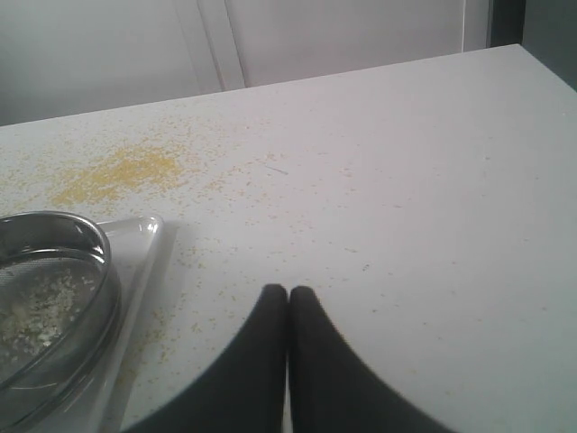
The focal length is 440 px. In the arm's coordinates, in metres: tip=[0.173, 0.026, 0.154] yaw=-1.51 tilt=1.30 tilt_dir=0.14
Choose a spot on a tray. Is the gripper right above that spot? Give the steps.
Tray: pixel (144, 242)
Where the gripper would land: below the picture
Error right in the picture: about -0.177 m
Error up in the picture: about 0.243 m
Picture right, in the arm's axes = (cos(yaw), sin(yaw)) = (cos(-1.51), sin(-1.51)) = (0.061, -0.998)
Picture up, in the arm's axes = (-sin(yaw), cos(yaw)) = (0.998, 0.061)
Move = error right * picture right + error up * picture up = -0.177 * (0.061, -0.998) + 0.243 * (0.998, 0.061) = (0.232, 0.191) m
New position = tip + move = (0.173, 0.026) + (0.232, 0.191) = (0.405, 0.217) m
Length of the move = sqrt(0.232^2 + 0.191^2) = 0.301 m
Lined up (within 0.02 m)? 0.301 >= 0.02, so no
